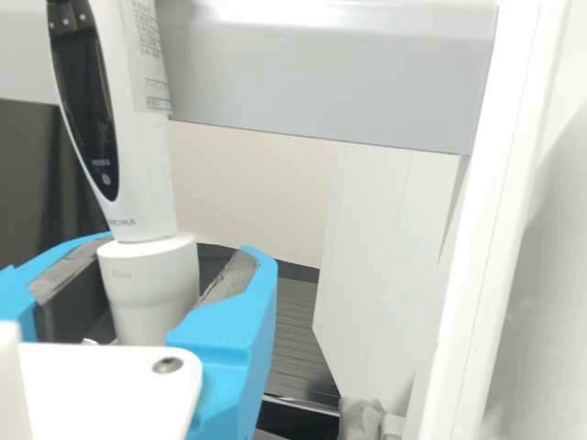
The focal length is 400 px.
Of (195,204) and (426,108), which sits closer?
(426,108)

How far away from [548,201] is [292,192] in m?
0.868

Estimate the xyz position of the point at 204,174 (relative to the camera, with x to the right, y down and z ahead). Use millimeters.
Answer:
(-256, -124, 1098)

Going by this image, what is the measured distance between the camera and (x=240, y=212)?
110.0 cm

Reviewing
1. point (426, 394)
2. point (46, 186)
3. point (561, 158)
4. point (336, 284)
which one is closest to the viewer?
point (426, 394)

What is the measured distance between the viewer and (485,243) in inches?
5.47

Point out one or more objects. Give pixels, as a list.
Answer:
- pipette (139, 197)

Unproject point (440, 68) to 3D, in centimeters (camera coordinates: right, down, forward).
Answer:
(5.0, -5.3, 14.1)

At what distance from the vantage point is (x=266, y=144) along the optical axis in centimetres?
101.7

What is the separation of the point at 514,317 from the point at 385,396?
0.467 feet

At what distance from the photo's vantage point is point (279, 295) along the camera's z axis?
2.141ft

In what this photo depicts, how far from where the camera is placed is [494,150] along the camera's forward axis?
0.136 meters

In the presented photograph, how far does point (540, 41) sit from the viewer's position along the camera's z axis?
0.422 feet

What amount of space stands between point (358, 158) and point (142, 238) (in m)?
0.286

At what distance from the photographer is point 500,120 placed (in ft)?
0.442

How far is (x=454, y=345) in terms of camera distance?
0.145m

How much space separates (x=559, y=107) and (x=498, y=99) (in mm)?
63

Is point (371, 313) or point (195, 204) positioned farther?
point (195, 204)
